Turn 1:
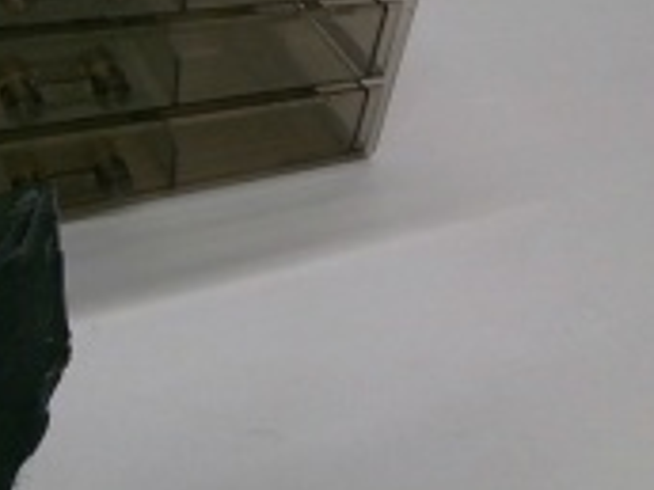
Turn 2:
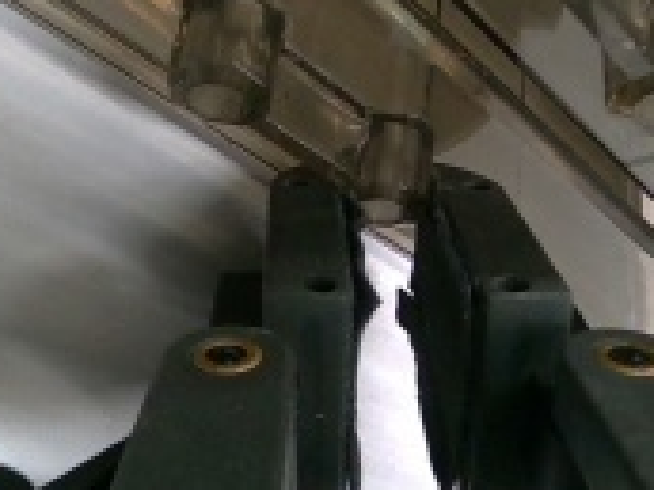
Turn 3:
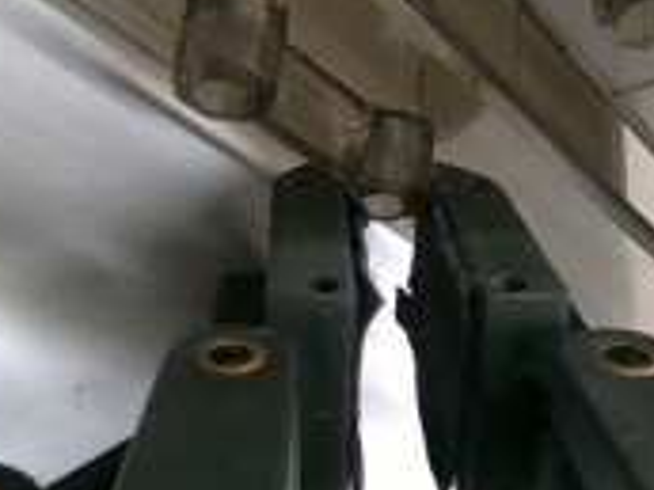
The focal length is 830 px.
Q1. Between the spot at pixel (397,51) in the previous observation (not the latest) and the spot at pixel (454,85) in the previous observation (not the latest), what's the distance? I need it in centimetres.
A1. 0.8 cm

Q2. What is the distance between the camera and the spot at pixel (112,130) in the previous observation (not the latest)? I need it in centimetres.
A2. 9.0 cm

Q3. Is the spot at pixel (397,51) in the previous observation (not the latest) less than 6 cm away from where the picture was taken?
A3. nope

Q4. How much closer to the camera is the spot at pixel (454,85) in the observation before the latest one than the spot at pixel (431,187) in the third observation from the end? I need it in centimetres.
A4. 22.4 cm

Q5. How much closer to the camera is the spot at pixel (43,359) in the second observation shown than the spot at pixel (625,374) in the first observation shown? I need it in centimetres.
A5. 18.8 cm

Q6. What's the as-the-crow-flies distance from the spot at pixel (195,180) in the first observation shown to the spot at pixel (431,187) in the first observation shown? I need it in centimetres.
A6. 9.0 cm

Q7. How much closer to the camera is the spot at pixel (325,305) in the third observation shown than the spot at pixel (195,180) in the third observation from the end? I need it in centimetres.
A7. 21.0 cm

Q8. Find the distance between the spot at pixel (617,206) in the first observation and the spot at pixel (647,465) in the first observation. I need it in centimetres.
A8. 11.8 cm

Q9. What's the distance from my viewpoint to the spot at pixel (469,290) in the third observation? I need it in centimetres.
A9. 7.8 cm

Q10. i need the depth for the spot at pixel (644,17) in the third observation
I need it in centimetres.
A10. 7.9 cm

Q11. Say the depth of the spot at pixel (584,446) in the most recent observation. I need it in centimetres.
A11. 6.6 cm

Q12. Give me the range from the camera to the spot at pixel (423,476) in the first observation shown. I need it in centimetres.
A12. 22.8 cm

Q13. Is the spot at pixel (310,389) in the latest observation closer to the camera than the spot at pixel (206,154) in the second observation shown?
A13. yep

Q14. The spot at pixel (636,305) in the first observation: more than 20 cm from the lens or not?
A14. yep

